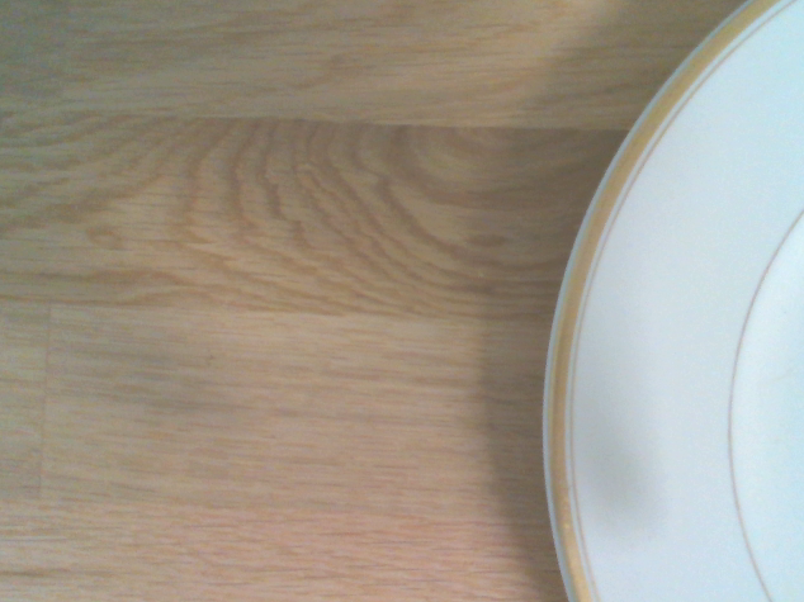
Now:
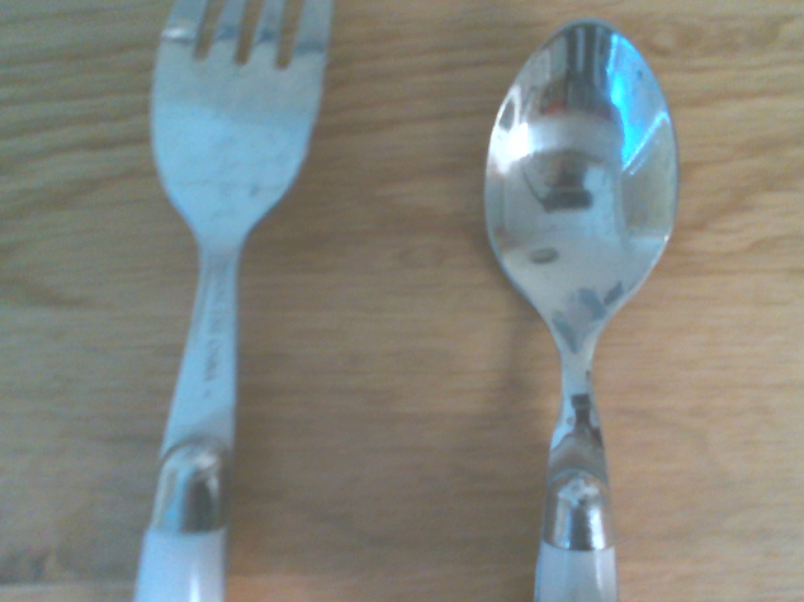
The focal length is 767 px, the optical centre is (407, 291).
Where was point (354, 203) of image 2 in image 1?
out of view
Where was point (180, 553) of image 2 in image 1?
out of view
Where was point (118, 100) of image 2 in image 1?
out of view
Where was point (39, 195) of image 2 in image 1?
out of view
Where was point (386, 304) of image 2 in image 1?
out of view
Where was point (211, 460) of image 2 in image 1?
out of view
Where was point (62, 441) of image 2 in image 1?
out of view
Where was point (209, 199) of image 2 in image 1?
out of view
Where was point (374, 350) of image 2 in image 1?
out of view
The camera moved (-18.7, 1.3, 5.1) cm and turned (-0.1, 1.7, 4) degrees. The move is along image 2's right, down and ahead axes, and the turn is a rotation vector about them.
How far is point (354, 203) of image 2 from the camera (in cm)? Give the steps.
Same point in image 1: out of view, so can't triangulate
Depth ≈ 14.8 cm
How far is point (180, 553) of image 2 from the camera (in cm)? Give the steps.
Same point in image 1: out of view, so can't triangulate
Depth ≈ 12.7 cm
